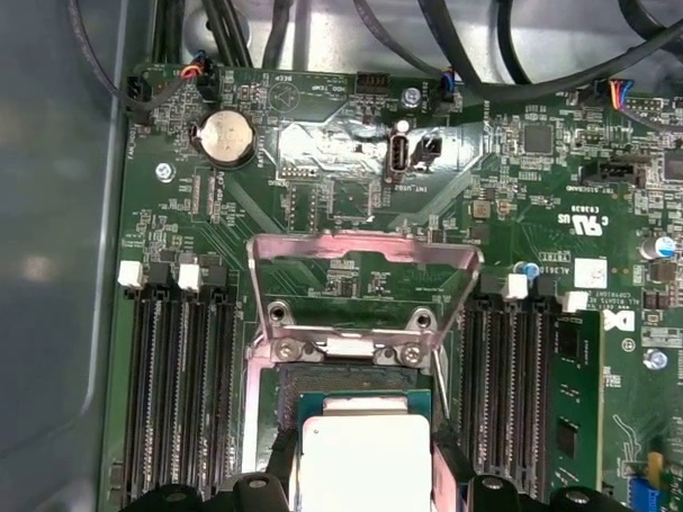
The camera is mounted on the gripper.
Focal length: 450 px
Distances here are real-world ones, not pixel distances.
Measured point to point, the point at 252,243 and the point at 441,274 are 74 mm apart.
Measured point to point, the point at 546,201 and the point at 380,387 are 98 mm apart.
Measured point to point, the point at 42,271 and the point at 681,394 are 233 mm apart.
From the viewpoint of this photo, the point at 546,201 is 178 mm away.
Measured from the camera, the point at 681,394 is 174 mm away.
The point at 42,271 sits 130 mm from the camera.
